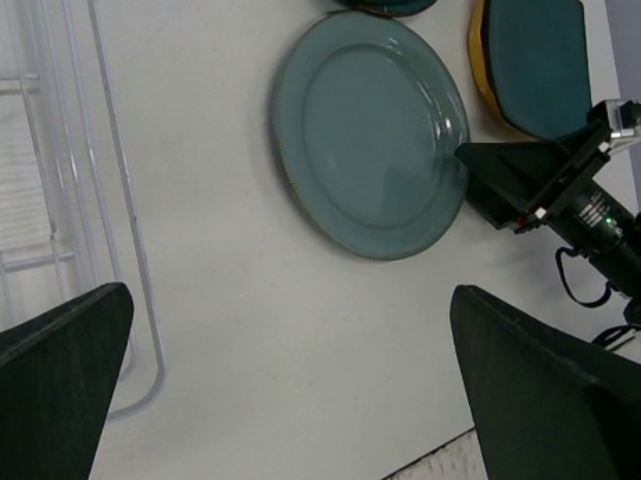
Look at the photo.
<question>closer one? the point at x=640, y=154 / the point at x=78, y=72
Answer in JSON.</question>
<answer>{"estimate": "point at x=78, y=72"}</answer>
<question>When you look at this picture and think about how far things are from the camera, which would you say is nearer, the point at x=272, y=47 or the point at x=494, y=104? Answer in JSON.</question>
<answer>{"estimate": "point at x=272, y=47"}</answer>
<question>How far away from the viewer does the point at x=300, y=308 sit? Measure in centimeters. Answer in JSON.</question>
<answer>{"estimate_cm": 44.1}</answer>
